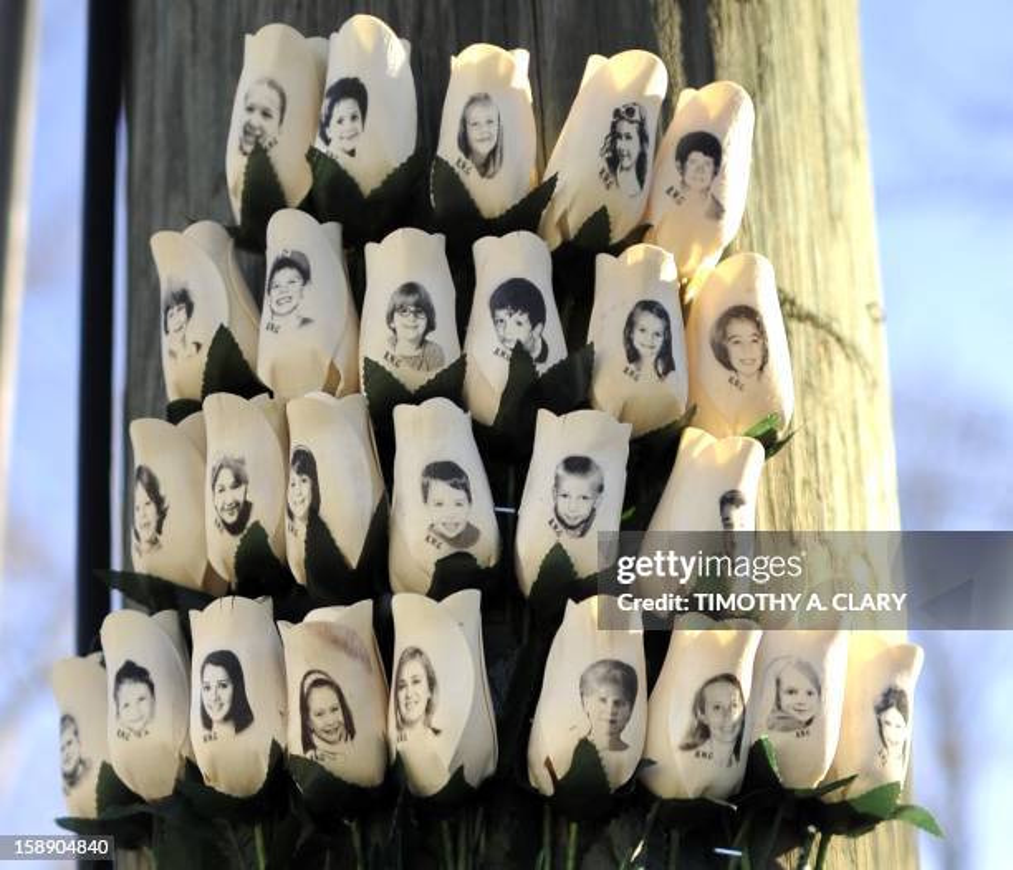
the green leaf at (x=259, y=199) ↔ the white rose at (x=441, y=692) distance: 20.0 cm
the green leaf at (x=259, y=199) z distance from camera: 113.3 cm
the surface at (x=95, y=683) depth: 111.8 cm
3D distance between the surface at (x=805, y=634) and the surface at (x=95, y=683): 23.9 cm
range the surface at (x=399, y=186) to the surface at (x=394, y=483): 11.0 cm
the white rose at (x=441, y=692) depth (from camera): 103.1 cm
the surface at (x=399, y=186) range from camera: 111.6 cm
